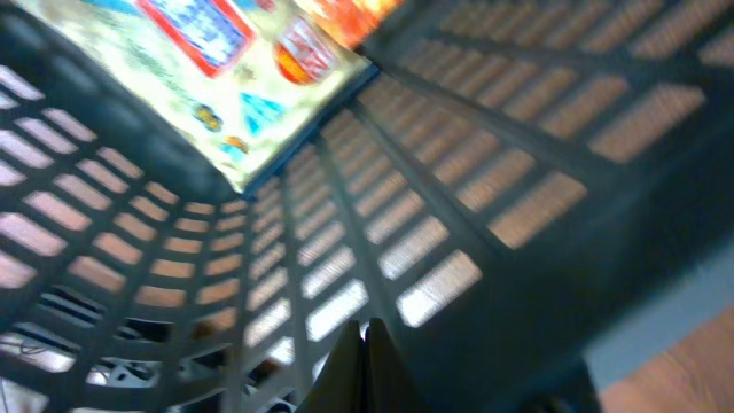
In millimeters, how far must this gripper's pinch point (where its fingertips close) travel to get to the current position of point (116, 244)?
176

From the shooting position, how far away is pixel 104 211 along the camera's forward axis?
8.48 inches

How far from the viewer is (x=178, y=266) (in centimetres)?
22.1

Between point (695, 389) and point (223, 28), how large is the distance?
0.832m

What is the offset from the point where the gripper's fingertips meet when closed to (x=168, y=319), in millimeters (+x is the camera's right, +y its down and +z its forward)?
(-102, 24, 95)

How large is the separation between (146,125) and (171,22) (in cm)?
8.2

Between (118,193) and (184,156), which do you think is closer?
(118,193)

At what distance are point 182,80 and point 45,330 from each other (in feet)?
0.515

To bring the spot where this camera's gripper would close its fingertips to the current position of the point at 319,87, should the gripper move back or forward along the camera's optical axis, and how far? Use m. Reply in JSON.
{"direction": "forward", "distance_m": 0.154}

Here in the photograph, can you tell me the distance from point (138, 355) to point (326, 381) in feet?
0.476

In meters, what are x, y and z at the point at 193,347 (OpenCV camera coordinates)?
(-0.088, 0.070, 0.185)

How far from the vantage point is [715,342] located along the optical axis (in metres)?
0.558

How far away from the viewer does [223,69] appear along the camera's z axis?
234 millimetres

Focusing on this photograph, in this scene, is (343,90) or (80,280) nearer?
(80,280)

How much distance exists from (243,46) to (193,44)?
0.030 meters

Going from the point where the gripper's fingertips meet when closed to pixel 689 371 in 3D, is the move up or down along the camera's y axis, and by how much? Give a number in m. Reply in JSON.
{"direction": "down", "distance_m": 0.223}

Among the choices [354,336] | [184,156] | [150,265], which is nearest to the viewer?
[354,336]

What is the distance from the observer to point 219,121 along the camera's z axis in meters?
0.249

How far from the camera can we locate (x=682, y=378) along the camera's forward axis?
1.908 feet

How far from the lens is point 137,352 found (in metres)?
0.168

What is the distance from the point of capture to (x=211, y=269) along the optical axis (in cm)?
23.3

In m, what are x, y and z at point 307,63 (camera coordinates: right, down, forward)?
(-0.039, -0.093, 0.241)

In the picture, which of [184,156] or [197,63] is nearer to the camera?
[197,63]

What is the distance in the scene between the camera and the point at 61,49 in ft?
0.785

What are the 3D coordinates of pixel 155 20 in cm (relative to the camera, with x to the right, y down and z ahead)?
(-12.6, -11.1, 21.9)

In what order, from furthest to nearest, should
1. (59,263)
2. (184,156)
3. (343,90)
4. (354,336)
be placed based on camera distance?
(184,156) → (343,90) → (59,263) → (354,336)

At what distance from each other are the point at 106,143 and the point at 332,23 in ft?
0.587
